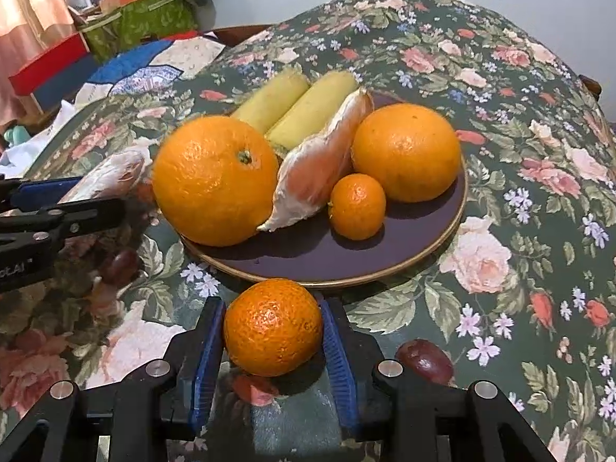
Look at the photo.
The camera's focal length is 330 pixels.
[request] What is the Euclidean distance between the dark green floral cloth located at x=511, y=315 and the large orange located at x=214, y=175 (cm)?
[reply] approx 15.8 centimetres
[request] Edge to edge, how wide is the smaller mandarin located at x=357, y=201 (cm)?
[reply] 2.9 centimetres or so.
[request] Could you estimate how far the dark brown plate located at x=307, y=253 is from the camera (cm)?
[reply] Depth: 16.6 centimetres.
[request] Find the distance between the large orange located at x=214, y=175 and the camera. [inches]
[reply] It's 5.5 inches away.
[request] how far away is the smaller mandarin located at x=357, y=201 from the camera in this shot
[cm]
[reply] It's 15.2 centimetres away.
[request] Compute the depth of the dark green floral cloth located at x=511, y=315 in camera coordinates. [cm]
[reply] The depth is 12.3 centimetres.
